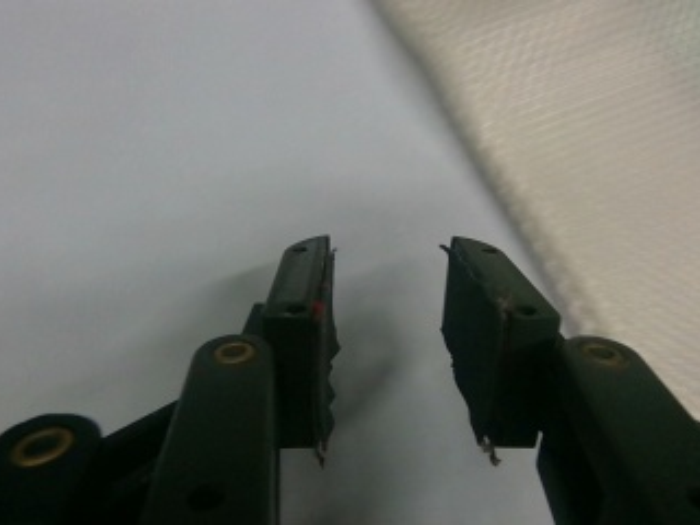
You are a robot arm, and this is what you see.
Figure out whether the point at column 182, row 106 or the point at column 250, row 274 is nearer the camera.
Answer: The point at column 250, row 274.
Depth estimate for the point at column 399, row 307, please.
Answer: 13.2 centimetres.
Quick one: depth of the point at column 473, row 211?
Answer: 14.5 centimetres.
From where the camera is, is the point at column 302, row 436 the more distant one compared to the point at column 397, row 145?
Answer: No.
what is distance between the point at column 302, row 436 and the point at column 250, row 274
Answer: 6.2 centimetres.
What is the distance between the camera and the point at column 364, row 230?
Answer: 14.1 centimetres.
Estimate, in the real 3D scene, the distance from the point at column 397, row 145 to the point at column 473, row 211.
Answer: 3.3 centimetres.
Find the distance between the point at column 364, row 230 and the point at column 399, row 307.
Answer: 2.5 centimetres.
